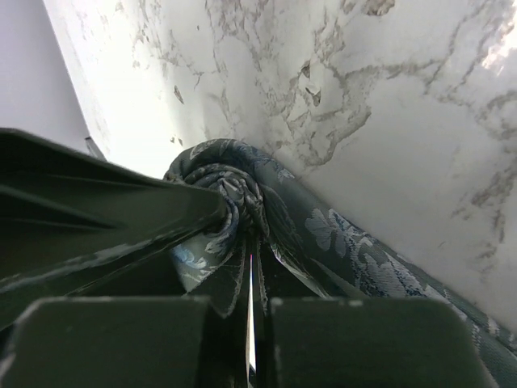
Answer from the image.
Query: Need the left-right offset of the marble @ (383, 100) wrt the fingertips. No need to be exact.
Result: 3 centimetres right, approximately.
